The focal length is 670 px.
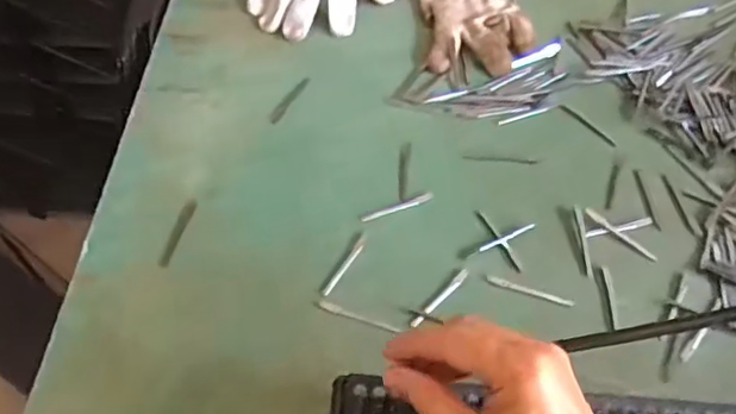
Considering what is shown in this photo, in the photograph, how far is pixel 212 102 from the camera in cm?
66.0

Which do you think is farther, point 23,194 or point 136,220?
point 23,194

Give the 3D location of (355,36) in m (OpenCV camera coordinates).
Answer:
(-0.013, -0.182, 0.715)

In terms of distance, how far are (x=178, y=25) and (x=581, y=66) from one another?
43.1 cm

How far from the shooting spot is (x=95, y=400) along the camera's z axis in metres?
0.46

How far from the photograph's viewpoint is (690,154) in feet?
2.03

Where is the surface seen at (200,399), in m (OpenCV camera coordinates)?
(-0.118, 0.136, 0.476)

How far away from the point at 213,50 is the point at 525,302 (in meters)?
0.42

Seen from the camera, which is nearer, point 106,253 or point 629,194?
point 106,253

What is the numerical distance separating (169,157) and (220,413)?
9.59 inches

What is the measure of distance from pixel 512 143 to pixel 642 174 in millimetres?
118

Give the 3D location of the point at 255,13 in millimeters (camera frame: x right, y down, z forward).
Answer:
(-123, -212, 737)

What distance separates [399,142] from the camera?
0.63 meters

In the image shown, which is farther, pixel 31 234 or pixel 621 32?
pixel 31 234

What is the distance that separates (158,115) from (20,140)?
2.543 feet

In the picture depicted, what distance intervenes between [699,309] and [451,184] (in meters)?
0.22

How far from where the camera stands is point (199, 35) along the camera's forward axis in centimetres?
72.4

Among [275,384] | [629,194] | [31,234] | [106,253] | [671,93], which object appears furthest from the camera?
[31,234]

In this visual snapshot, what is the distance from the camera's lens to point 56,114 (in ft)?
4.21

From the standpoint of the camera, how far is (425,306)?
518mm

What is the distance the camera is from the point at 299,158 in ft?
2.02

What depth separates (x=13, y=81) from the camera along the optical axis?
127.0 centimetres

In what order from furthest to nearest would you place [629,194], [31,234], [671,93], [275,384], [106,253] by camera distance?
[31,234]
[671,93]
[629,194]
[106,253]
[275,384]
